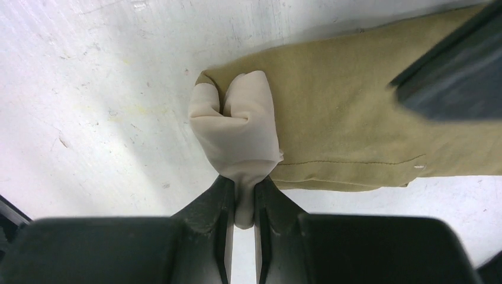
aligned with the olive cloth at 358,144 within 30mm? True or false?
False

